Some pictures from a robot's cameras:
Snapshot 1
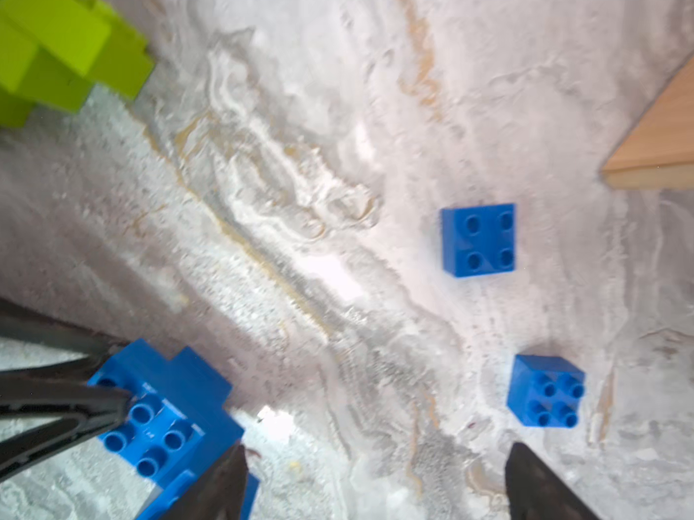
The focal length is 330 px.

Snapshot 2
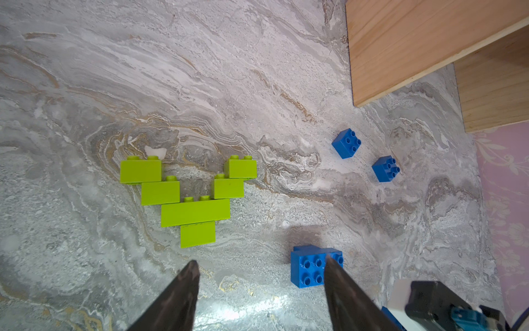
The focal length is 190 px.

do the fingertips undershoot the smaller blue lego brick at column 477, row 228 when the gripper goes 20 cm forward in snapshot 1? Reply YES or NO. NO.
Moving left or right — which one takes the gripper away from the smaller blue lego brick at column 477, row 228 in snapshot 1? Left.
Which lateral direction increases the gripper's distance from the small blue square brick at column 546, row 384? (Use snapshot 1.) Left.
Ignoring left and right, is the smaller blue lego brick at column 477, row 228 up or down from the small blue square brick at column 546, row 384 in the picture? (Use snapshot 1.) Up.
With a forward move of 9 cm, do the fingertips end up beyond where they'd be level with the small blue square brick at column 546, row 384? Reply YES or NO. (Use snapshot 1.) YES.
